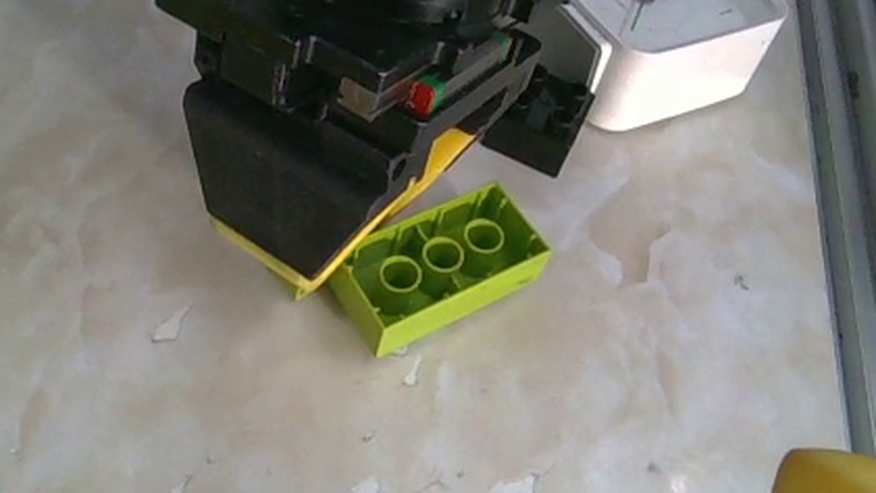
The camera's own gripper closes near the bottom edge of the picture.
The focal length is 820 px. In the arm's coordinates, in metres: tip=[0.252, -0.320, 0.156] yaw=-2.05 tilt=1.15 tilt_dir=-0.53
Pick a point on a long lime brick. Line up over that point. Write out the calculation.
Long lime brick: at (446, 263)
Where the gripper would land: below the image
Error right in the image ≈ 0.042 m
Error up in the image ≈ 0.119 m
Image right, in the arm's axes = (cos(yaw), sin(yaw)) = (cos(-2.05), sin(-2.05)) = (-0.461, -0.887)
Image up, in the arm's axes = (-sin(yaw), cos(yaw)) = (0.887, -0.461)
Move = error right × image right + error up × image up = 0.042 × (-0.461, -0.887) + 0.119 × (0.887, -0.461) = (0.086, -0.092) m
Target = tip + move = (0.252, -0.320) + (0.086, -0.092) = (0.338, -0.412) m
Distance to move = √(0.086² + (-0.092)²) = 0.126 m
Lined up to begin with (within 0.02 m)? 0.126 ≥ 0.02, so no
